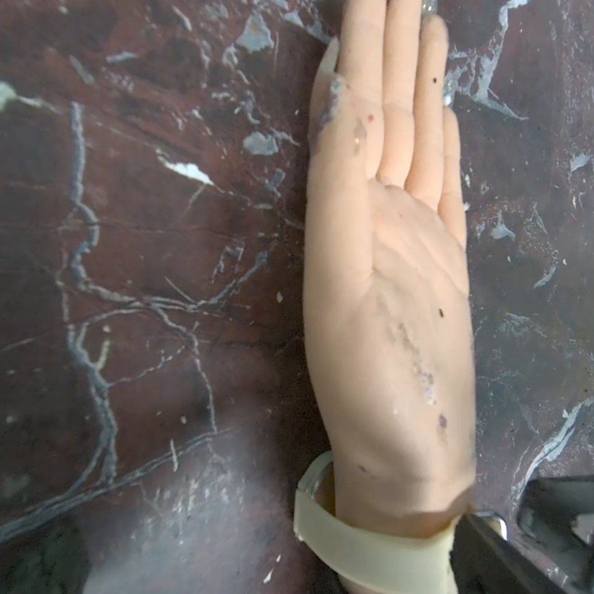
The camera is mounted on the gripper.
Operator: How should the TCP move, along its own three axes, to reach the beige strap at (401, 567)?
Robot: Right 0.040 metres, then down 0.024 metres, then forward 0.006 metres.
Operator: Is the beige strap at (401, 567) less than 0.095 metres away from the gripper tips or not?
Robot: Yes.
